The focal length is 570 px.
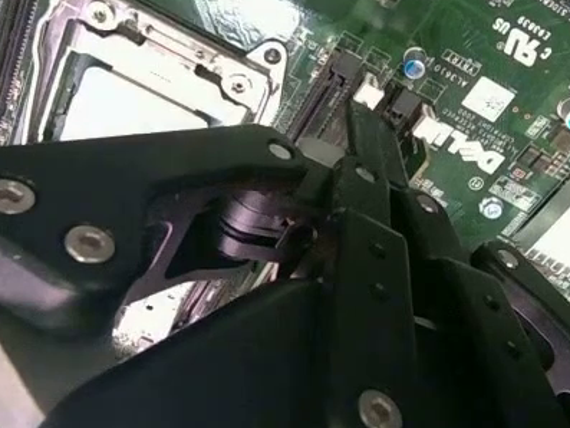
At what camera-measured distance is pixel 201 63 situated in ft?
0.574

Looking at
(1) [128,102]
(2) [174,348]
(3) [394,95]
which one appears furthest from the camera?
(1) [128,102]

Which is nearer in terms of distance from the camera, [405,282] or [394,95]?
[405,282]

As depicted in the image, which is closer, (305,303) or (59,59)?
(305,303)

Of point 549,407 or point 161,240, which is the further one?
point 161,240

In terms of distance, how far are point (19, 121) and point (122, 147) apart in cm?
12.7

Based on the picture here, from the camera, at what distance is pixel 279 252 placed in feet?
0.385

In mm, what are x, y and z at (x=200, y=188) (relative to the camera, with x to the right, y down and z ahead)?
(-15, -4, 100)

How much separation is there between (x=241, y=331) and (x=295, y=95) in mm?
117

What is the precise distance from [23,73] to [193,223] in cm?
11.2

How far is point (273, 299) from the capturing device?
0.086 m

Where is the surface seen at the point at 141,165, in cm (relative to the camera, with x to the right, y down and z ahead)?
(-2.3, -0.8, 9.3)

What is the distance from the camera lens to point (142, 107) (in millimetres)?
183

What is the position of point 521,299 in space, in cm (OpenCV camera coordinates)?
(4.8, 1.7, 11.4)

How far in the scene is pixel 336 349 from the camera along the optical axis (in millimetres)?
73

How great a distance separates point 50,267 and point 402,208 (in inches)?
3.12

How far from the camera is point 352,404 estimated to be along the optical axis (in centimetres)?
6.6

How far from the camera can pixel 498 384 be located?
0.079 metres

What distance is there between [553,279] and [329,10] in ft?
0.438

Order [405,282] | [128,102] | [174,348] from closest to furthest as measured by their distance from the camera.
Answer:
[174,348] → [405,282] → [128,102]

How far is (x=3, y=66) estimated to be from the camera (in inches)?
7.37

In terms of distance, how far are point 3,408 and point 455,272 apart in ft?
0.237

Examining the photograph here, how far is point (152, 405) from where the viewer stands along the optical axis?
6.4cm
